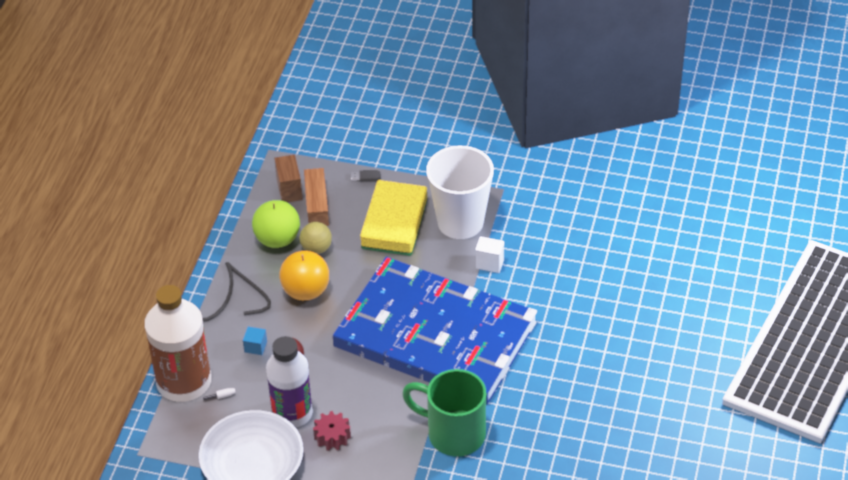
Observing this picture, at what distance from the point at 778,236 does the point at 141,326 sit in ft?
4.538

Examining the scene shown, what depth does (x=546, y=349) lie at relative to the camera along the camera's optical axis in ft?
8.180

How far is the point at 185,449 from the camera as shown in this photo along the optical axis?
94.35 inches

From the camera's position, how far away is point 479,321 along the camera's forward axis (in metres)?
2.497

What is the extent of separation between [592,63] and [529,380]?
0.470 metres

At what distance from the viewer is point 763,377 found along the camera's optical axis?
2434 millimetres

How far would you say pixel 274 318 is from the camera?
2536 mm

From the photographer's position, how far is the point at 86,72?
158.76 inches

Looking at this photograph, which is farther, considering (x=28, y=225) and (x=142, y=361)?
(x=28, y=225)

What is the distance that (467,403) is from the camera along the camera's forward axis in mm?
2409

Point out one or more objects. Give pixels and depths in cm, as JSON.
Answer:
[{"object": "mug", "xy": [453, 411], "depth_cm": 242.3}, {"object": "bottle", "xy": [177, 346], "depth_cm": 236.7}]

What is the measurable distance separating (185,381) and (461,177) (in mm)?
481

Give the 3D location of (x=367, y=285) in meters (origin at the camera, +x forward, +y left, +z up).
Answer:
(2.542, 0.074, -0.059)

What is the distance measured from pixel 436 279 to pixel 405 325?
8.7cm

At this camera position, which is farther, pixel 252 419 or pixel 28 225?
pixel 28 225

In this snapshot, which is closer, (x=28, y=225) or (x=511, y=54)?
(x=511, y=54)

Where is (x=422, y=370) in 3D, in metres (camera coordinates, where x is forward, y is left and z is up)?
(2.448, 0.002, -0.164)

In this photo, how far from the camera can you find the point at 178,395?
2437mm
